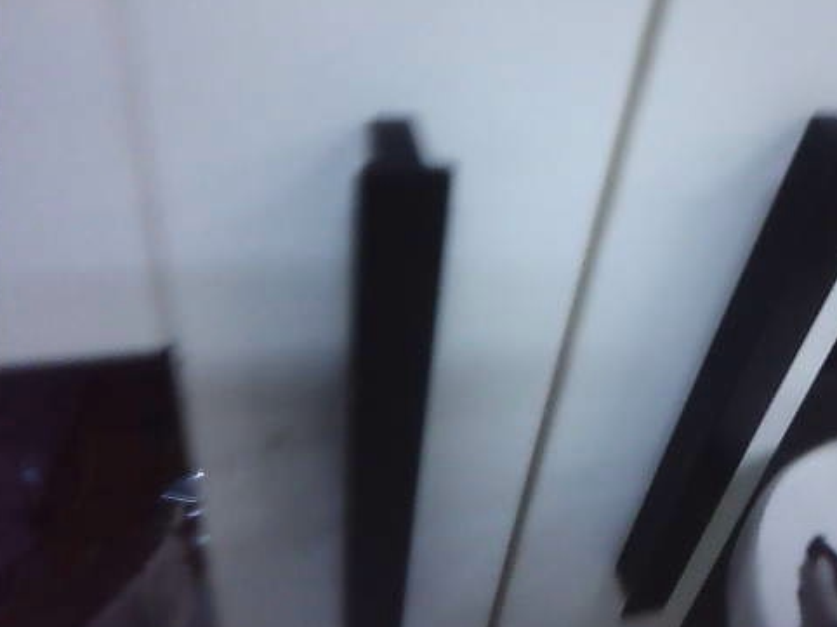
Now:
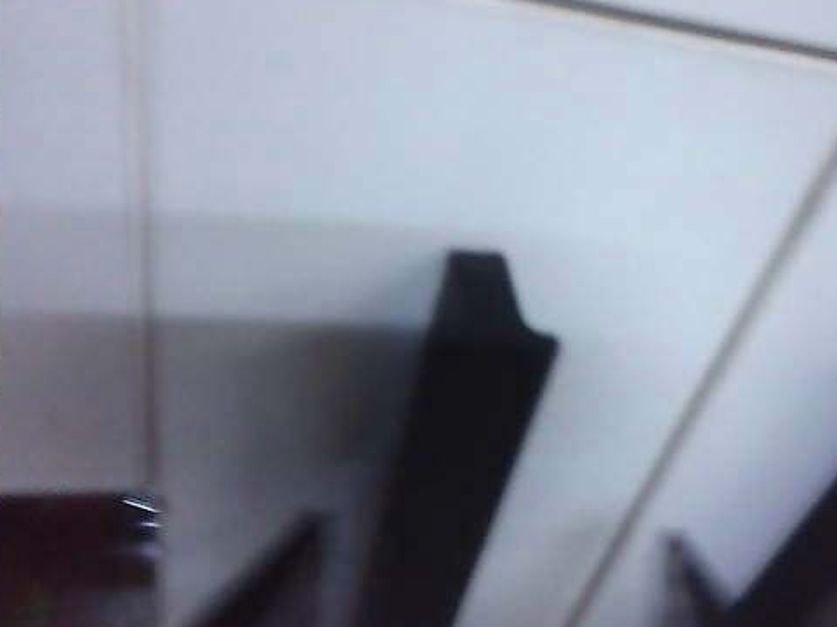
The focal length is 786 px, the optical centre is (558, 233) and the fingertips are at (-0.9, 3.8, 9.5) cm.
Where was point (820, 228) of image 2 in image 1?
[658, 75]
